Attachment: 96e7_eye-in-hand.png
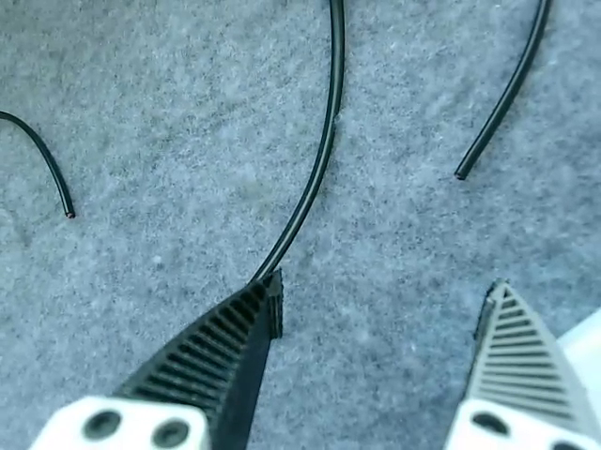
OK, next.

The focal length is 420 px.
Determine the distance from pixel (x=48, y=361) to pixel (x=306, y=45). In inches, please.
6.9

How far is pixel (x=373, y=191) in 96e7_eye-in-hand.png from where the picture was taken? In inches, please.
5.8

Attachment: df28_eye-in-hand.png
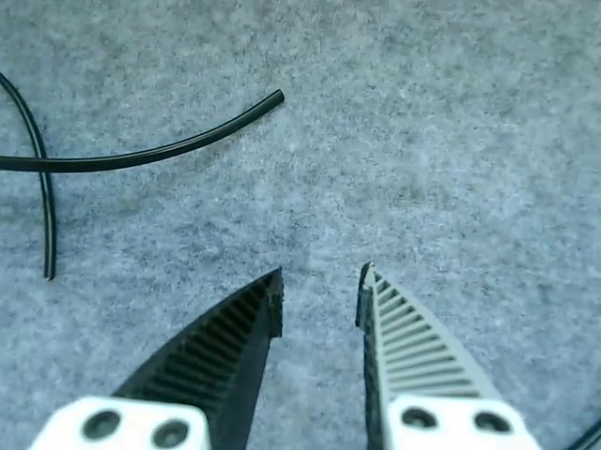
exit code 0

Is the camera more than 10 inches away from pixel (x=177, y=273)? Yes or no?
no

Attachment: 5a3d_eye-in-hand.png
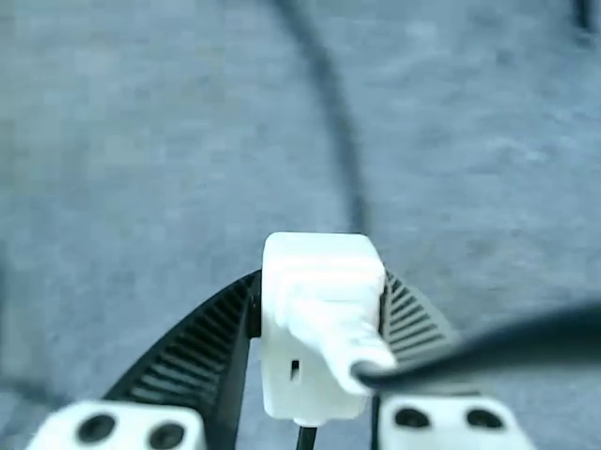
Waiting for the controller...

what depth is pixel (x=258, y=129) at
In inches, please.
5.8

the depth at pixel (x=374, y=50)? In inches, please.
5.2

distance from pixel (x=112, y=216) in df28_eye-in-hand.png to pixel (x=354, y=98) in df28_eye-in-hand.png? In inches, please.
3.9

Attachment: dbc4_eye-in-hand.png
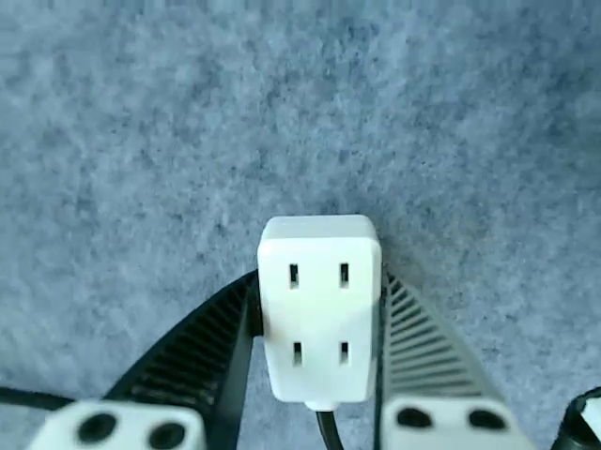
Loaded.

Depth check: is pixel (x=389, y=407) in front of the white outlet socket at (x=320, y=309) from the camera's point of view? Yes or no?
yes

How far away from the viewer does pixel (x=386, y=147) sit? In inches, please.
4.6

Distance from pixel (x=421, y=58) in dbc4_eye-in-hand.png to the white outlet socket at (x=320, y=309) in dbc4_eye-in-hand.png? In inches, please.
2.8

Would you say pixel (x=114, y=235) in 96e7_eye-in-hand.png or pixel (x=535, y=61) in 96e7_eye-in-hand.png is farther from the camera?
pixel (x=114, y=235) in 96e7_eye-in-hand.png

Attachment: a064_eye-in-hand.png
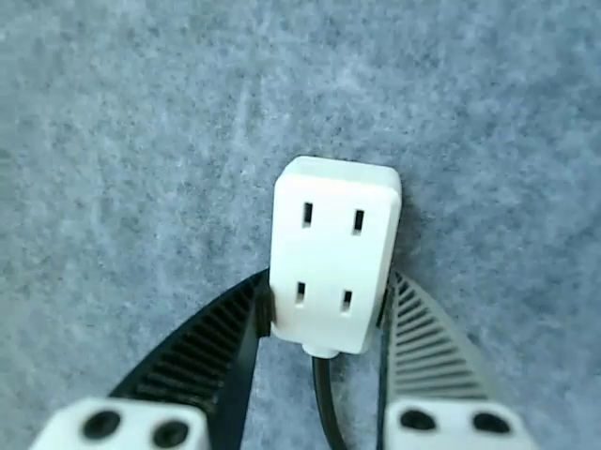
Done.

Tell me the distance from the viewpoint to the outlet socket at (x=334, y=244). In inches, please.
3.8

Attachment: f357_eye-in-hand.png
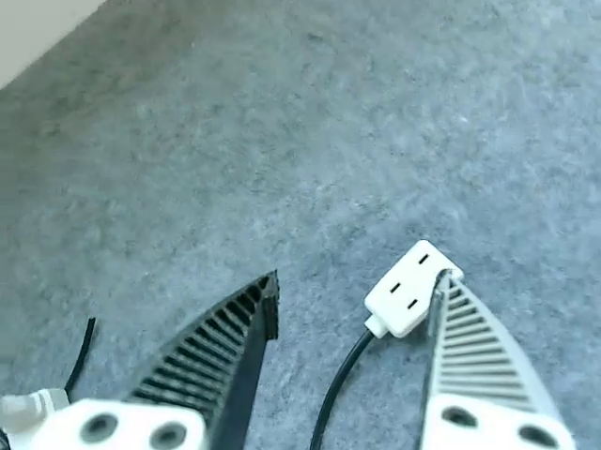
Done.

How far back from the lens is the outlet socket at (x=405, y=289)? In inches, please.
8.6

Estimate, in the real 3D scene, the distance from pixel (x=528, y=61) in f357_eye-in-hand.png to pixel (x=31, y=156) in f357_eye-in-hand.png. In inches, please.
14.1

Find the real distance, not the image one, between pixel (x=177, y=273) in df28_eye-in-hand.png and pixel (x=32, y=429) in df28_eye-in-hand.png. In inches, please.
2.9

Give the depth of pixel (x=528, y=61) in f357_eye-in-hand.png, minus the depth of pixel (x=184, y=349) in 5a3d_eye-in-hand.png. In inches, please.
6.5

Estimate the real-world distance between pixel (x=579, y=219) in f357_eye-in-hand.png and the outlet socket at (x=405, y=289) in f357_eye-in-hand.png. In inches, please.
4.0

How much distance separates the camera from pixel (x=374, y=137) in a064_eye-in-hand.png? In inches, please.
4.0

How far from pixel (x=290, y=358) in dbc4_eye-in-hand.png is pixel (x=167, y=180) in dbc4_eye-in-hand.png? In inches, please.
2.4

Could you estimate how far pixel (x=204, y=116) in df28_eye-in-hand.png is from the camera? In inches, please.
6.2

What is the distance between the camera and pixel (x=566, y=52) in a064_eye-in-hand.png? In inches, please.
3.5

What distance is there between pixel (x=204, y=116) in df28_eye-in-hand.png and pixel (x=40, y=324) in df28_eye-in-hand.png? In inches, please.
3.7

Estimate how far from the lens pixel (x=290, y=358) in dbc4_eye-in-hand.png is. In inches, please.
4.8

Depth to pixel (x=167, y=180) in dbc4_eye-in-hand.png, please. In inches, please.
4.7

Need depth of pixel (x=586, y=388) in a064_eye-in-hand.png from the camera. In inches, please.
4.8

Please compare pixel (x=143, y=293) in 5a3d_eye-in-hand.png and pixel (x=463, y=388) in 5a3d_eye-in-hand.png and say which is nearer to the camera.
pixel (x=463, y=388) in 5a3d_eye-in-hand.png

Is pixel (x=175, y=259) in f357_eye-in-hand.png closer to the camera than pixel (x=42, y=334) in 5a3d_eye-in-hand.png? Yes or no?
no

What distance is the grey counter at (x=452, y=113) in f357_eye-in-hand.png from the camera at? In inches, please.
10.2

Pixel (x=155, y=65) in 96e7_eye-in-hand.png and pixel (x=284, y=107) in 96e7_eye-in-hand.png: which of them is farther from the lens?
pixel (x=155, y=65) in 96e7_eye-in-hand.png

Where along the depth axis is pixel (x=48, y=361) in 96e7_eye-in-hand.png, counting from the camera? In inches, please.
7.5

